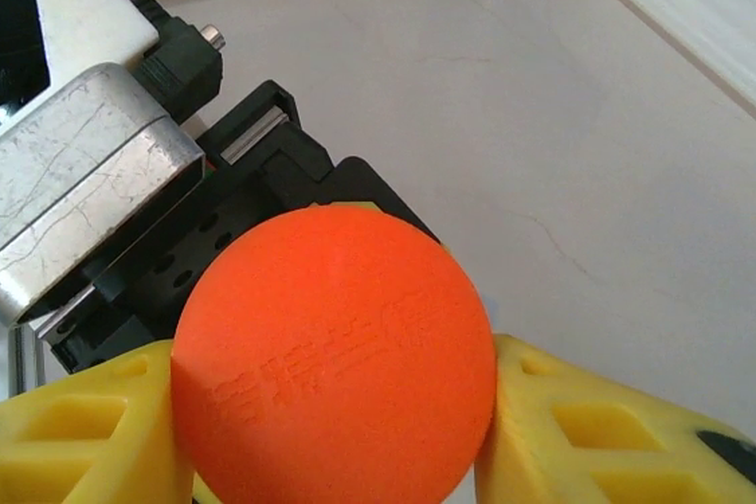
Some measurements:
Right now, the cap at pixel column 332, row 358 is 2.3 centimetres from the gripper tips.
